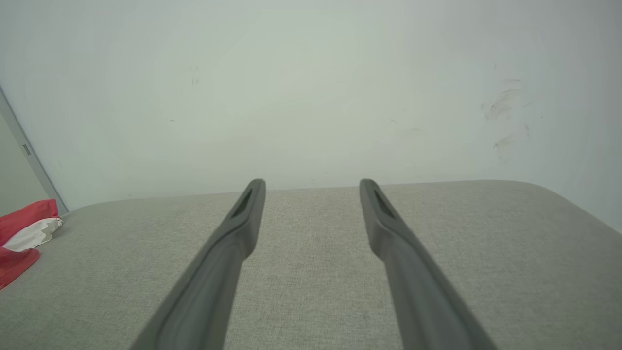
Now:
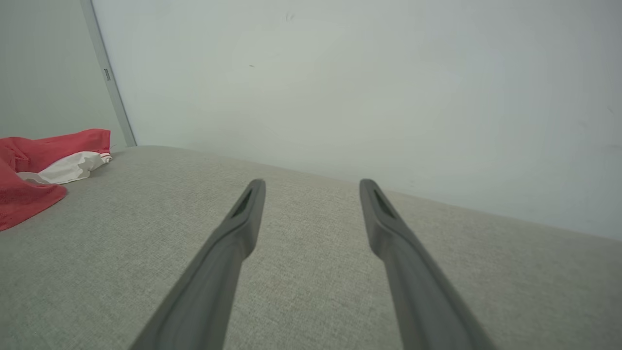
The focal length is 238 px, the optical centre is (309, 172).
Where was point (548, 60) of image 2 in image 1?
[364, 88]
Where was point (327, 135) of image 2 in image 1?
[245, 161]
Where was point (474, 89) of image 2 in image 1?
[329, 112]
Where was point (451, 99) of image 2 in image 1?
[319, 121]
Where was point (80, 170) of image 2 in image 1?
[43, 235]
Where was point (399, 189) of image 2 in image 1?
[307, 188]
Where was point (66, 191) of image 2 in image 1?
[39, 252]
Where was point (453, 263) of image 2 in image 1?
[316, 215]
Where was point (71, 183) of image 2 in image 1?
[38, 247]
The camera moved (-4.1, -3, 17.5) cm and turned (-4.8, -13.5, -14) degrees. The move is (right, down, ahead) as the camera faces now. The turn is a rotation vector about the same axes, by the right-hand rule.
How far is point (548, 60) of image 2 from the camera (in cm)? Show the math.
Match in image 1: (364, 88)
Lens distortion: too large to triangulate
Estimated depth ≈ 32.3 cm
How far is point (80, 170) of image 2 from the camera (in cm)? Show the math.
Match in image 1: (43, 235)
Lens distortion: too large to triangulate
Estimated depth ≈ 37.3 cm
